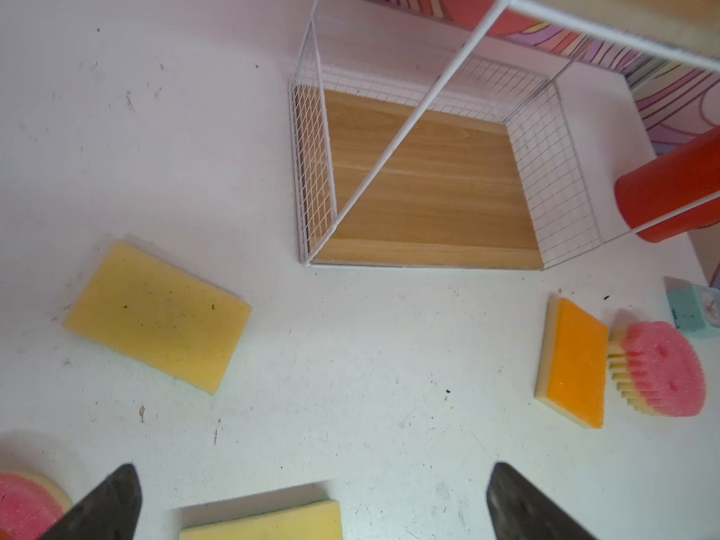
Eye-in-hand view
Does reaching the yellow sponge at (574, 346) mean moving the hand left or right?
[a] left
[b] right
b
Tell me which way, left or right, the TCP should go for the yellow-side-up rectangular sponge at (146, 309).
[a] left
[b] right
a
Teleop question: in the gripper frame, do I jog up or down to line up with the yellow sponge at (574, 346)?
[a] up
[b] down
b
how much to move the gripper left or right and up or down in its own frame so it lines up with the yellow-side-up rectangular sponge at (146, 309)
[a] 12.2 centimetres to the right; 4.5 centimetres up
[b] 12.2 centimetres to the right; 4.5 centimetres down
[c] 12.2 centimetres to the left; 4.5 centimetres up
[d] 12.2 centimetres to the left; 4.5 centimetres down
d
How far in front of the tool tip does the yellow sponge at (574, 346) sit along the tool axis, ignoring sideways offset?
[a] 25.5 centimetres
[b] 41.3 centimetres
a
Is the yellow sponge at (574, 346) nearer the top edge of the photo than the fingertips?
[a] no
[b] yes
b
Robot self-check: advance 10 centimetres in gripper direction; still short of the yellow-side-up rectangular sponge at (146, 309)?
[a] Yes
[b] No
a
